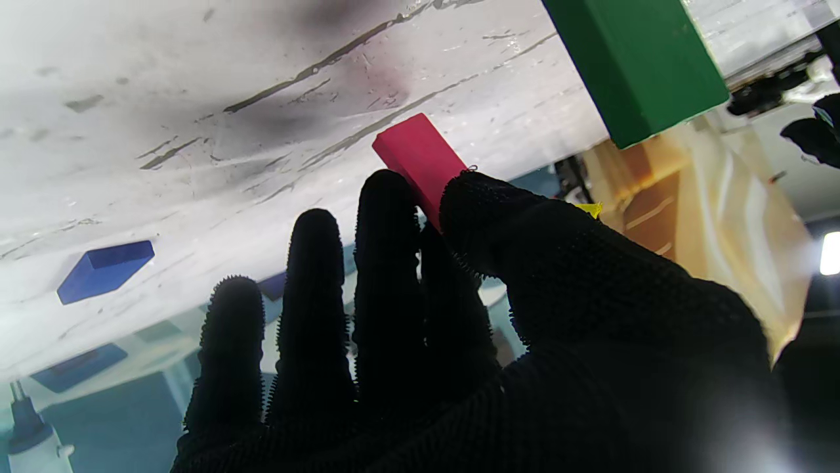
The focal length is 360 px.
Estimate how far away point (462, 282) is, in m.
0.12
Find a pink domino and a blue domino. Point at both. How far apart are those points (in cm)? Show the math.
Pink domino: pixel (420, 154), depth ≈ 11.5 cm
Blue domino: pixel (105, 271), depth ≈ 12.2 cm
Difference across the image ≈ 11.4 cm
Depth difference = 12.2 - 11.5 = 0.7 cm
Total distance = √(difference across the image² + depth difference²) = √(11.4² + 0.7²) = 11.4 cm
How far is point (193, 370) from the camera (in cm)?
50.6
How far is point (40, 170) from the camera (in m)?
0.07
